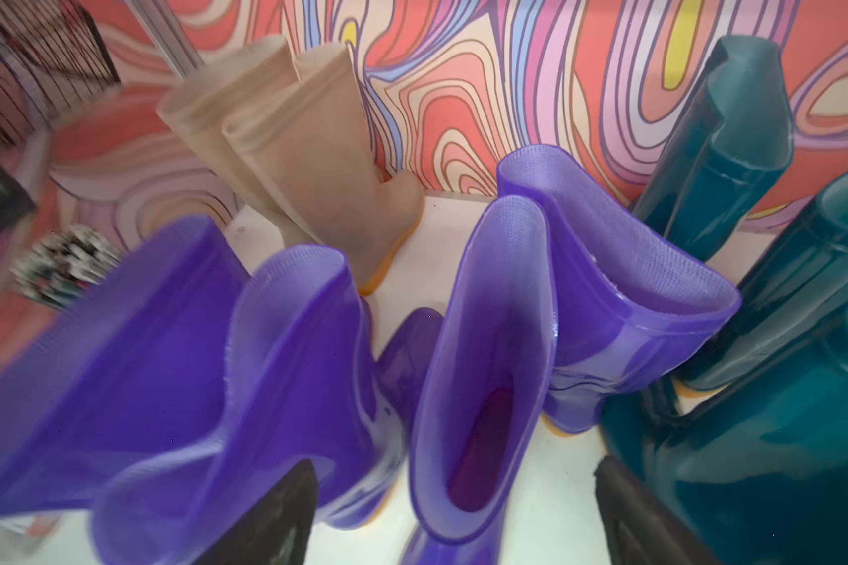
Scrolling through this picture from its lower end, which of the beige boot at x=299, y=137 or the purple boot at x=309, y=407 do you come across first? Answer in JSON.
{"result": "the purple boot"}
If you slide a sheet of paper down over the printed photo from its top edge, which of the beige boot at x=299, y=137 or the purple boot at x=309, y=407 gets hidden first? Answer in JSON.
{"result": "the beige boot"}
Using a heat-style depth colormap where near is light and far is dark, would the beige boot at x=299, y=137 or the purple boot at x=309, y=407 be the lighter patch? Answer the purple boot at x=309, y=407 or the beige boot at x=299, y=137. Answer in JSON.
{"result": "the purple boot"}
